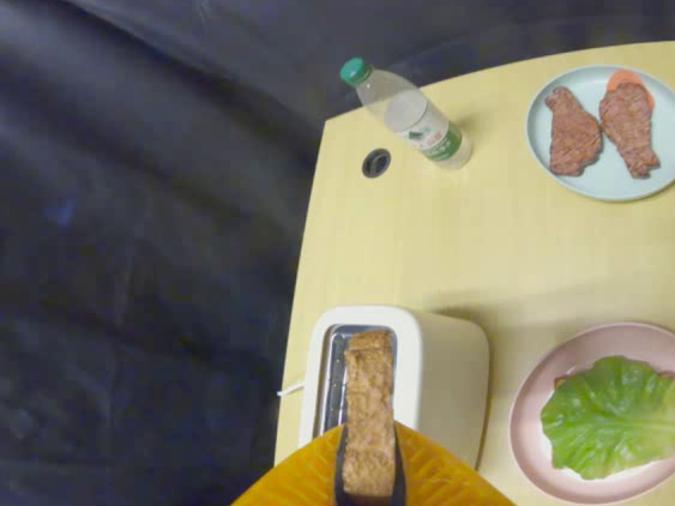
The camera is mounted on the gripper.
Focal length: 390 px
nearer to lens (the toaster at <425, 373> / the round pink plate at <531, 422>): toaster
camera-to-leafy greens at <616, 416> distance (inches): 10.4
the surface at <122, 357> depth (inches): 25.7
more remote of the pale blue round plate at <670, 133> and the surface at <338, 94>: surface at <338, 94>
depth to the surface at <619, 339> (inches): 11.7
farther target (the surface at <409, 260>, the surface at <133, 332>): surface at <133, 332>
